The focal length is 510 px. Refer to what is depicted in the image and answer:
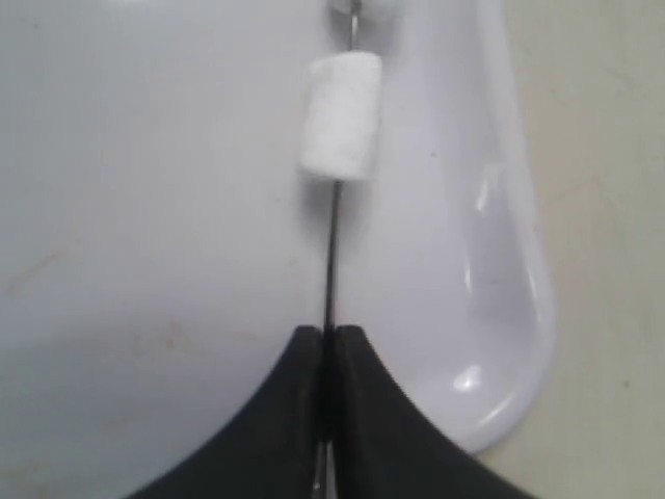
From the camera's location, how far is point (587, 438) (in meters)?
0.134

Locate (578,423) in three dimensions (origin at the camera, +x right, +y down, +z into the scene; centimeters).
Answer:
(6.4, 5.0, 13.3)

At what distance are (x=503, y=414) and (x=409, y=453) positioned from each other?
58 millimetres

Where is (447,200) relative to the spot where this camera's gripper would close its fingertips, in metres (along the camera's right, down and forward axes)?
(0.028, -0.039, 0.001)

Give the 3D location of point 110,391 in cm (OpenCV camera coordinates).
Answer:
(-4.6, 3.4, 10.8)

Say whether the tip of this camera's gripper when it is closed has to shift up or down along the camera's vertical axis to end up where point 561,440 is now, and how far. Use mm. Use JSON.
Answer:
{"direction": "down", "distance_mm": 22}

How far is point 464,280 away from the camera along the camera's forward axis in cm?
12.3

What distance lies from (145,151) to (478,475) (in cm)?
8.5

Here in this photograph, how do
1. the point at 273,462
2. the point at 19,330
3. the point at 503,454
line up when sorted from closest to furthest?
the point at 273,462
the point at 19,330
the point at 503,454

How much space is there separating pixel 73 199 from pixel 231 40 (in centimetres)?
4.7

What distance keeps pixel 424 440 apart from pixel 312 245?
52 millimetres

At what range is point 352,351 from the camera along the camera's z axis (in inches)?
4.03

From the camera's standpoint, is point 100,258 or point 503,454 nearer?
point 100,258

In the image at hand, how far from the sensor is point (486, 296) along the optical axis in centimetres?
12.4

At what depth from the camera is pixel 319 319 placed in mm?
116

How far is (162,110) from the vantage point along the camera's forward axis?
108 mm

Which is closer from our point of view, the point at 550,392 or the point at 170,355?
the point at 170,355

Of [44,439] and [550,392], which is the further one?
[550,392]

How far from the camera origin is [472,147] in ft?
0.400

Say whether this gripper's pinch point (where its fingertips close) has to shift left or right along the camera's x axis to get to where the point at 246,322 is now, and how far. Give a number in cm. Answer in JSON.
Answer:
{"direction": "left", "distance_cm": 1.8}

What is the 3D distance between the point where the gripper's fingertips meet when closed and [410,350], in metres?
0.019

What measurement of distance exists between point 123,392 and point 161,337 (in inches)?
0.53

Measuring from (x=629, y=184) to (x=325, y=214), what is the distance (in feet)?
0.263

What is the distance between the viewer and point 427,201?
120mm

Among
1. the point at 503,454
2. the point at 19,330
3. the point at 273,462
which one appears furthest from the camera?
the point at 503,454

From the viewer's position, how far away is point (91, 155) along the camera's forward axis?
0.345 ft

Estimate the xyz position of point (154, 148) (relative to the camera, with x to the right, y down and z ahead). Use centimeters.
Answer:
(-3.7, -1.7, 10.8)
